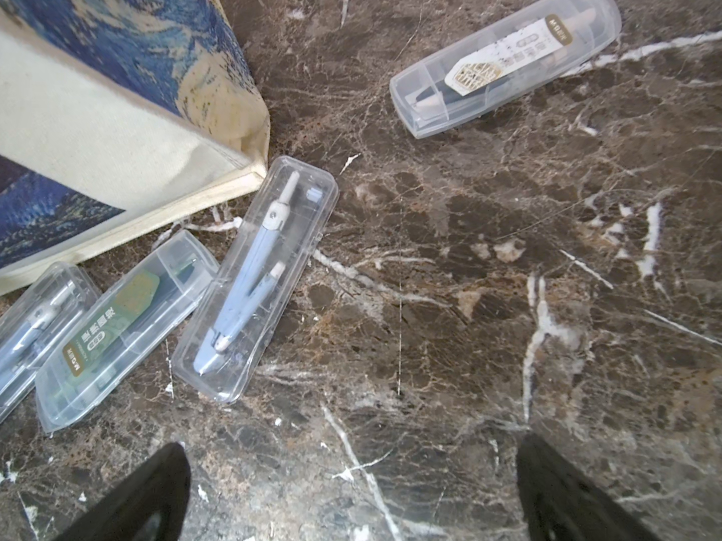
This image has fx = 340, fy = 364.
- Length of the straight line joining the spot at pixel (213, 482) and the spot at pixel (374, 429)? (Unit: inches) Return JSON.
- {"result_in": 3.8}
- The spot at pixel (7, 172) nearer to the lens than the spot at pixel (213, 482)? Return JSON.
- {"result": true}
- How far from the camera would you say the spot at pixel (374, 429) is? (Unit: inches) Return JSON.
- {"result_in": 7.2}
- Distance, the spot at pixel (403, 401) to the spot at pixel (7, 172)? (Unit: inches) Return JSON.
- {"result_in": 8.0}
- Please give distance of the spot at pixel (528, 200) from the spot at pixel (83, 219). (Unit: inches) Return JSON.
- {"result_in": 9.9}
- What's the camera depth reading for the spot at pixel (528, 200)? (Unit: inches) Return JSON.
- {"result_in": 7.7}
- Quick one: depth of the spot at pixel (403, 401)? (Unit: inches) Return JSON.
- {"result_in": 7.2}
